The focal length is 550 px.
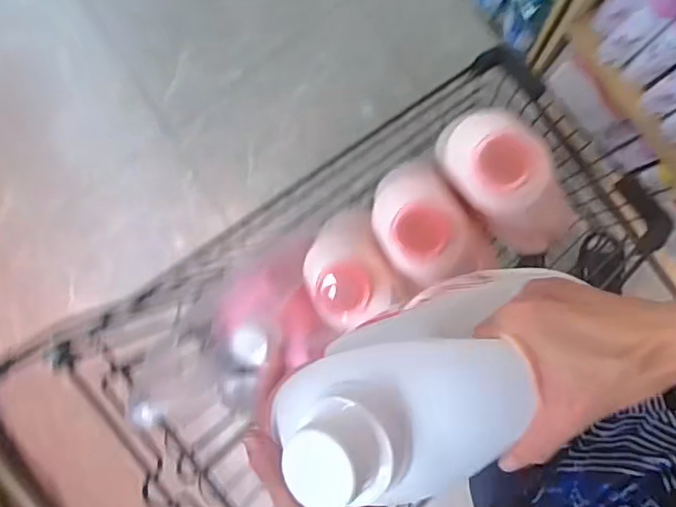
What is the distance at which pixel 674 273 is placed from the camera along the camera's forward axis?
1.172 meters

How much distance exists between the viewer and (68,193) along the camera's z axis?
4.894ft

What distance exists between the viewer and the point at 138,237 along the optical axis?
1.467 metres

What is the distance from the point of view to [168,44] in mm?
1439

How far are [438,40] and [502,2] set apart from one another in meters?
0.241

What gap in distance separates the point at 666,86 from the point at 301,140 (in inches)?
32.31

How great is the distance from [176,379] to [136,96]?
40.87 inches

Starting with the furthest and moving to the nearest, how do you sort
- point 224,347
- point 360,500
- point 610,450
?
point 224,347, point 610,450, point 360,500

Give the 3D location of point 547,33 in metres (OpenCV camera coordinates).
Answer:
(0.383, -0.401, 0.999)

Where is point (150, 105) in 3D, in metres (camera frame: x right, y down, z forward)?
(-0.492, -0.389, 1.468)

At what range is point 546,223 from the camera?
742 millimetres

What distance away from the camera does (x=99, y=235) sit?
146.3 cm

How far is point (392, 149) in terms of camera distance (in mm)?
766

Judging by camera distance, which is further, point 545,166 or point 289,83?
point 289,83

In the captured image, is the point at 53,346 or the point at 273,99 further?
the point at 273,99

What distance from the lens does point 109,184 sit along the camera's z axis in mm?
1473

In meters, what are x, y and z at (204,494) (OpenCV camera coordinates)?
(-0.146, 0.264, 0.610)

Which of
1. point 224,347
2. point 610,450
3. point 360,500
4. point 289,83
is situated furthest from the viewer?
point 289,83

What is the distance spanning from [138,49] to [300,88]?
1.461 feet

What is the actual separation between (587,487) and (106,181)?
1.380 metres

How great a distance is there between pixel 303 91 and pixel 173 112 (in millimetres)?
356

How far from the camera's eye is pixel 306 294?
2.293ft

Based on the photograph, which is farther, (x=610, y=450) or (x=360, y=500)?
(x=610, y=450)
